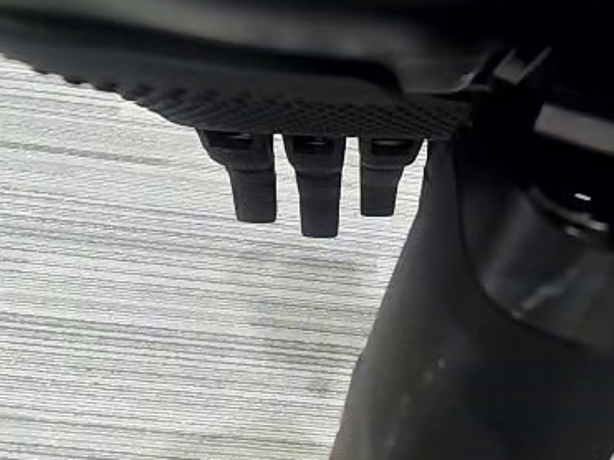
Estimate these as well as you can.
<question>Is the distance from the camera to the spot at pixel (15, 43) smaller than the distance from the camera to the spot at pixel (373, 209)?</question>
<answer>Yes</answer>
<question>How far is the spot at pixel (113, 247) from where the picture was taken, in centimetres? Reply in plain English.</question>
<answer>About 64.7cm.</answer>
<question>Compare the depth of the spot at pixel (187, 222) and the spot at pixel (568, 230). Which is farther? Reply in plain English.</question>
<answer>I think the spot at pixel (187, 222).</answer>
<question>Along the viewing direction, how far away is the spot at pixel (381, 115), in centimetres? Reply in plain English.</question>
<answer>Roughly 8.3cm from the viewpoint.</answer>
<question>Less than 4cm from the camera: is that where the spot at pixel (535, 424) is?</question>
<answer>No</answer>
